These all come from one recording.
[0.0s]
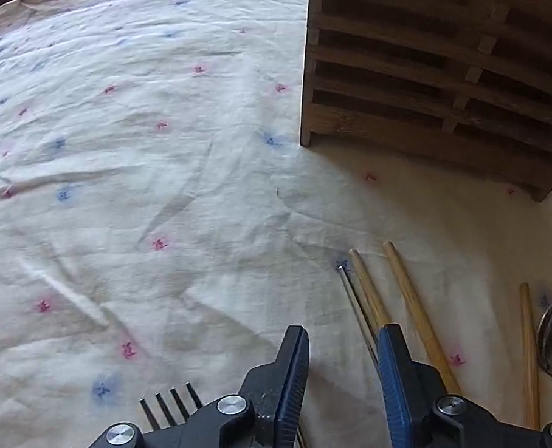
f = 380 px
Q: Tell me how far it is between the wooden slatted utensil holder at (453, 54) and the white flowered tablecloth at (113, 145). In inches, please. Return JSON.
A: {"estimate_in": 6.7}
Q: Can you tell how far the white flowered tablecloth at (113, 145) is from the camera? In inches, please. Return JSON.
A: {"estimate_in": 7.4}
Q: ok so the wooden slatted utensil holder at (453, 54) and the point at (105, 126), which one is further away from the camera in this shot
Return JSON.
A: {"estimate": "point at (105, 126)"}
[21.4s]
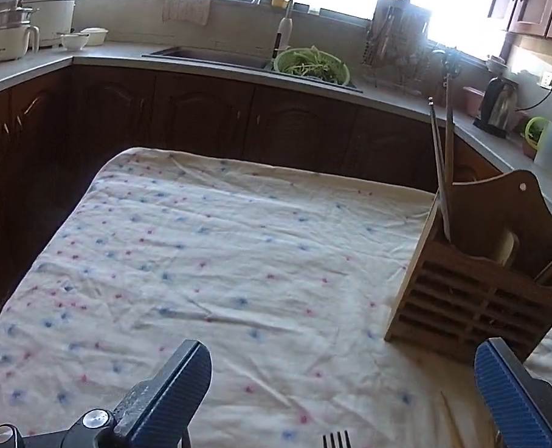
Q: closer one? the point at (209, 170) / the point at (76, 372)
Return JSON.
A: {"estimate": "point at (76, 372)"}
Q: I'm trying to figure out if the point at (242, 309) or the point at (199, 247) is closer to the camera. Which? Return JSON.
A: {"estimate": "point at (242, 309)"}
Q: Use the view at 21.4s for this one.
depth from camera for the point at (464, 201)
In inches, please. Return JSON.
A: {"estimate_in": 12.3}
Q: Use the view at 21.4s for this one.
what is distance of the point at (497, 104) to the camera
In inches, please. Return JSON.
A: {"estimate_in": 47.6}
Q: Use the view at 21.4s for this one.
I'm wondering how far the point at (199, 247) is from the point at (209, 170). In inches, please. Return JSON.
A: {"estimate_in": 7.2}
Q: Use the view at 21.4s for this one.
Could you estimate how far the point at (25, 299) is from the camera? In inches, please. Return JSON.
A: {"estimate_in": 11.5}
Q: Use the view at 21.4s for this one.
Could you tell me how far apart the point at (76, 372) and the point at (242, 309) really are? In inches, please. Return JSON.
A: {"estimate_in": 6.4}
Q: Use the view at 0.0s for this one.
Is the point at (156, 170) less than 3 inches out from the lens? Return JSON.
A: {"estimate": false}
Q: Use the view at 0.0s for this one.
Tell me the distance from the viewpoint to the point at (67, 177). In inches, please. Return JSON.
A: {"estimate_in": 6.9}
